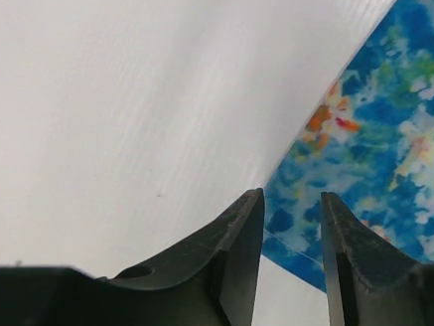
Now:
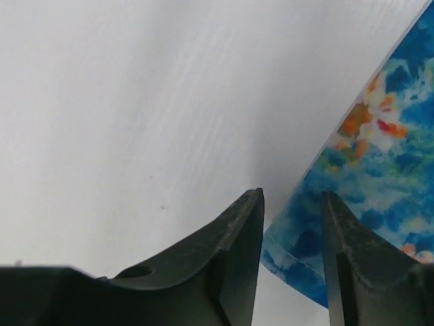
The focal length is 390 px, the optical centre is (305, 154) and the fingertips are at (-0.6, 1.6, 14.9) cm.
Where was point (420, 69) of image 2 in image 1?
[368, 77]
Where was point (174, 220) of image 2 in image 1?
[168, 206]
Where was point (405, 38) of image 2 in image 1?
[356, 54]
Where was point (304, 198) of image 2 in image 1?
[277, 183]
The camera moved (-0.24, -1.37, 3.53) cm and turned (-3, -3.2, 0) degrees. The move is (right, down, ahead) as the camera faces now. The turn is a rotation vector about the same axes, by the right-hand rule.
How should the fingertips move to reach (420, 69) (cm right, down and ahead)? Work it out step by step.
In image 1: (368, 77)
Lens distortion: small
With the camera's turn undone = (368, 77) rotated by (3, 3.2, 0) degrees = (391, 55)
Disparity in x = 391 - 420 = -29 px
Pixels from centre = 391 - 305 = 86 px
Depth = (focal length * move right - pixels from centre * move ahead) / disparity = (390 * (-0.24) - 86 * 3.53) / (-29) = (-93.6 - 303.58) / (-29) = -397.18 / (-29) = 13.7 cm
Right of the camera = (x - centre x) * depth / focal length = (420 - 305) * 13.7 / 390 = 4.0 cm
Down from the camera = (y - centre y) * depth / focal length = (69 - 154) * 13.7 / 390 = -3.0 cm
From the fingertips = (right, down, depth) - fingertips = (4.0, -3.0, 13.7) - (-0.6, 1.6, 14.9) = (4.6, -4.6, -1.2) cm
Between the fingers? no
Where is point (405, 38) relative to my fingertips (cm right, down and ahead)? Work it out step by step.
In image 1: (356, 54)
Lens distortion: small
With the camera's turn undone = (356, 54) rotated by (3, 3.2, 0) degrees = (379, 31)
Disparity in x = 379 - 405 = -26 px
Pixels from centre = 379 - 305 = 74 px
Depth = (focal length * move right - pixels from centre * move ahead) / disparity = (390 * (-0.24) - 74 * 3.53) / (-26) = (-93.6 - 261.22) / (-26) = -354.82 / (-26) = 13.6 cm
Right of the camera = (x - centre x) * depth / focal length = (405 - 305) * 13.6 / 390 = 3.5 cm
Down from the camera = (y - centre y) * depth / focal length = (38 - 154) * 13.6 / 390 = -4.0 cm
From the fingertips = (right, down, depth) - fingertips = (3.5, -4.0, 13.6) - (-0.6, 1.6, 14.9) = (4.1, -5.6, -1.3) cm
Between the fingers? no
